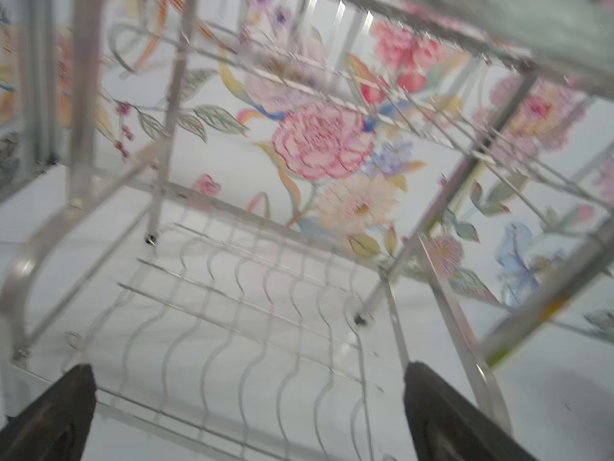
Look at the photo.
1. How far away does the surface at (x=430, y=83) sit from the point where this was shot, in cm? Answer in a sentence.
In this image, the depth of the surface at (x=430, y=83) is roughly 49.8 centimetres.
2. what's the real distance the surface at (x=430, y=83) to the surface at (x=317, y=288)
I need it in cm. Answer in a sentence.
The distance of the surface at (x=430, y=83) from the surface at (x=317, y=288) is about 32.7 centimetres.
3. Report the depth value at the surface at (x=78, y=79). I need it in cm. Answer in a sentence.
The camera is separated from the surface at (x=78, y=79) by 16.0 centimetres.
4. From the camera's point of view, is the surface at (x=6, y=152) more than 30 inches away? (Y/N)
N
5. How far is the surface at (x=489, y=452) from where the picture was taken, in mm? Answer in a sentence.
The z-distance from the camera to the surface at (x=489, y=452) is 75 millimetres.
